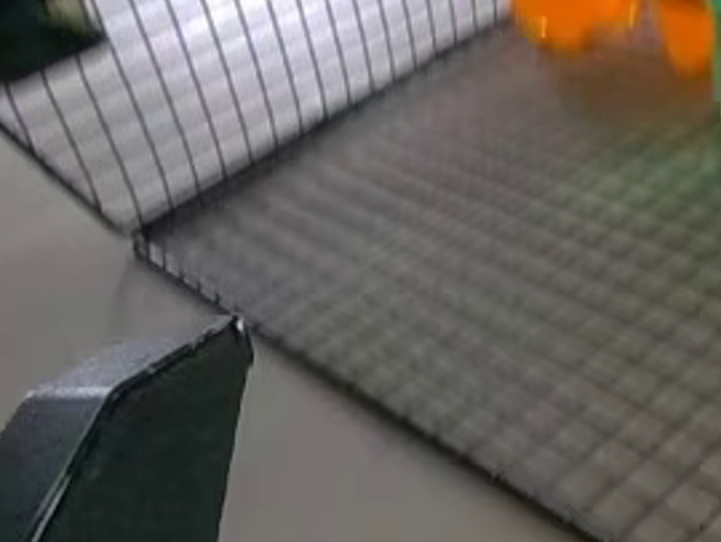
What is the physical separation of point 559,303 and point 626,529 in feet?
0.289

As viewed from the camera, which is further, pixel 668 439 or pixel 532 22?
pixel 532 22

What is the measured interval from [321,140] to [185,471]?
1.186 feet

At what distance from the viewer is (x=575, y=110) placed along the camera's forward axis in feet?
1.326

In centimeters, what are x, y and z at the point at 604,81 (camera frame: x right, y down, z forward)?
(9.9, -7.6, 41.7)

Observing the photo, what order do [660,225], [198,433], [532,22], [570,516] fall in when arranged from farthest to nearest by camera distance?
[532,22]
[660,225]
[570,516]
[198,433]

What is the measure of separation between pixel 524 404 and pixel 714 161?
126 millimetres

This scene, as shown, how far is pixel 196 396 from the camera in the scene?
0.303 ft

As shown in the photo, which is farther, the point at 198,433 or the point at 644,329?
the point at 644,329

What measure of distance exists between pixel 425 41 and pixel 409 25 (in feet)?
0.069

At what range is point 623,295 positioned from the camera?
12.14 inches

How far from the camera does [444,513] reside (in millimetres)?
264

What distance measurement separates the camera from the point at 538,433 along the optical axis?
0.274 meters

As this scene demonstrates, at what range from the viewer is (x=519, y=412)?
0.281 meters

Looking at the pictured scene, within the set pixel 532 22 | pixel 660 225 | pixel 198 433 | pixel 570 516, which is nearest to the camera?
pixel 198 433

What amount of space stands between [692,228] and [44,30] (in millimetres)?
196

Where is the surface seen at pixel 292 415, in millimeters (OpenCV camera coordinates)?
(-18, 42, 310)

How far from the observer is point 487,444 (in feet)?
0.904

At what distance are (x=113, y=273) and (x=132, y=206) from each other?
0.136ft

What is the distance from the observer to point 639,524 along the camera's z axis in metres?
0.241

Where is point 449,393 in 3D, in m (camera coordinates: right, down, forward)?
(0.026, 0.034, 0.295)

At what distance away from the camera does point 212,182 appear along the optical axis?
1.428 feet
